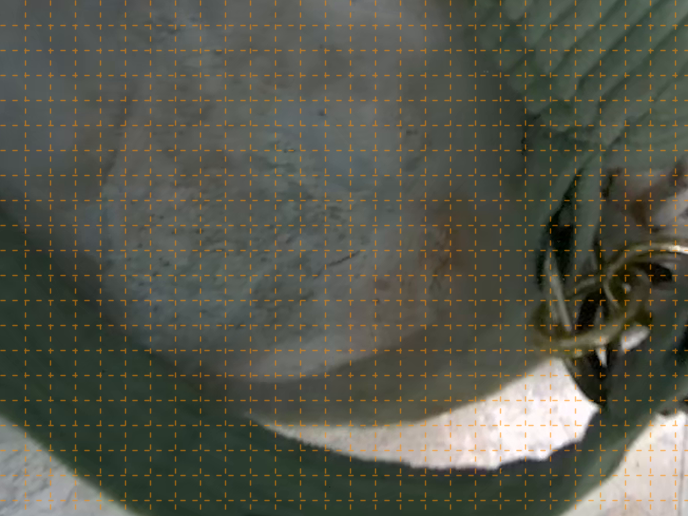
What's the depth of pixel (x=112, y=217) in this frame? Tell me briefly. Pixel (x=112, y=217) sits 13.3 centimetres from the camera.
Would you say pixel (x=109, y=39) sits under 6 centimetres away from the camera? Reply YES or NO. NO.
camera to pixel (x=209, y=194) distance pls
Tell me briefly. Along the camera's viewing axis, pixel (x=209, y=194) is 12.9 centimetres out.
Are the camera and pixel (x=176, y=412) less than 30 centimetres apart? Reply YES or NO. YES.
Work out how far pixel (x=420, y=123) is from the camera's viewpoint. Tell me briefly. The picture puts pixel (x=420, y=123) at a depth of 11.9 centimetres.
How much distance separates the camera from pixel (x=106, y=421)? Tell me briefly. Pixel (x=106, y=421) appears at a camera distance of 13.6 centimetres.
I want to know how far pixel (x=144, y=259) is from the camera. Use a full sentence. The estimated depth of pixel (x=144, y=259) from the camera is 13.5 centimetres.
